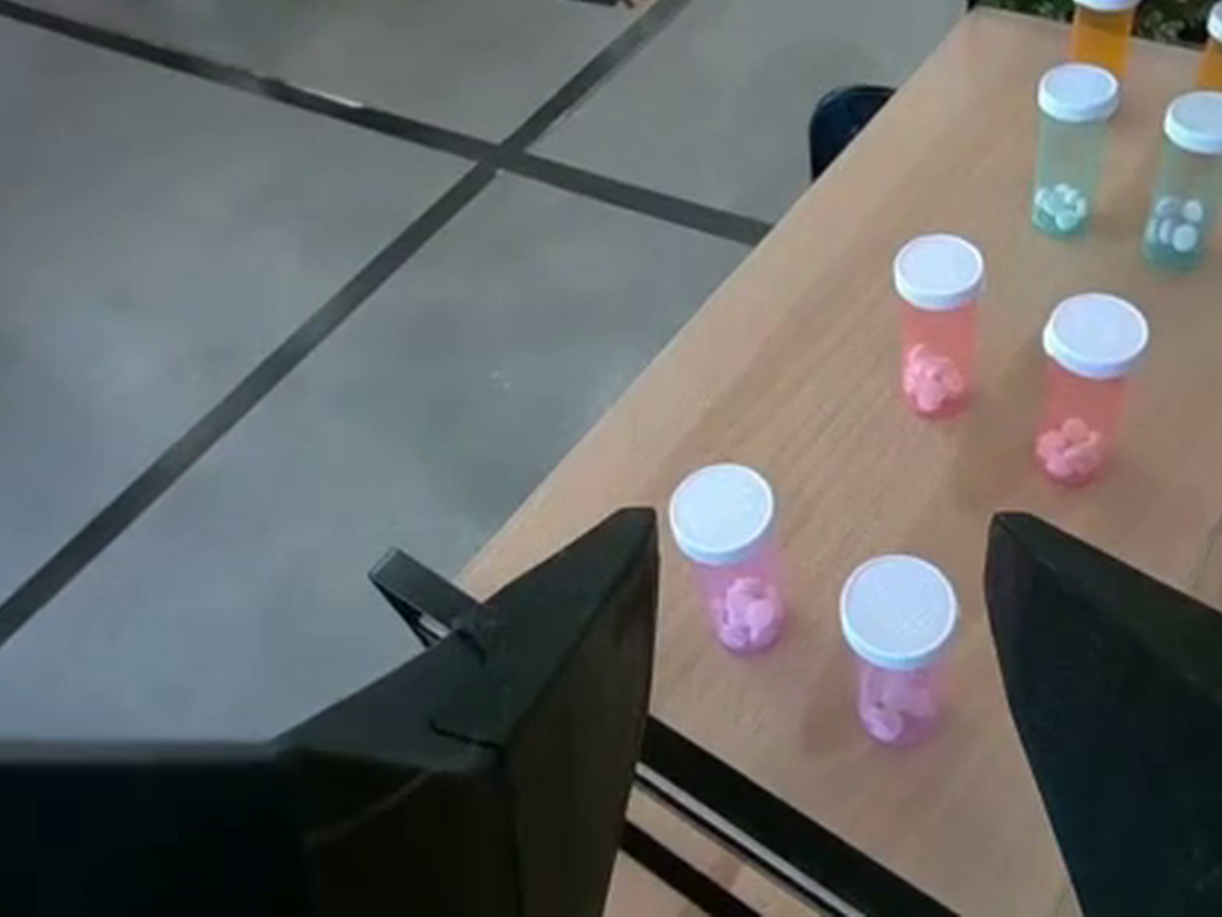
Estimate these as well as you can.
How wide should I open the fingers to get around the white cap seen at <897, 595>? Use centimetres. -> Looks like 2.6 cm.
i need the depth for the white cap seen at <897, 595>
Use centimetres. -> The camera is 22.1 cm from the white cap seen at <897, 595>.
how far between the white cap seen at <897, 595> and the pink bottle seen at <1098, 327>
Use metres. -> Around 0.101 m, point to point.
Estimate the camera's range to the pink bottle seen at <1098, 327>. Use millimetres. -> Close to 266 mm.
